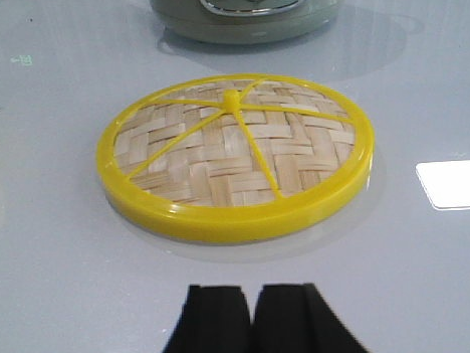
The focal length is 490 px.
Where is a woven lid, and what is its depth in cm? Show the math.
Location: (235, 155)
Opposite edges: (96, 158), (373, 158)
Size in pixels = 373 - 96 = 277 px
True size ≈ 21.0 cm
Depth = focal length × true size / size in pixels = 490 × 21.0 / 277 = 37.1 cm
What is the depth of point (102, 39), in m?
0.63
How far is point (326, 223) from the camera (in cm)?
34.2
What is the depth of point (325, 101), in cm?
43.0
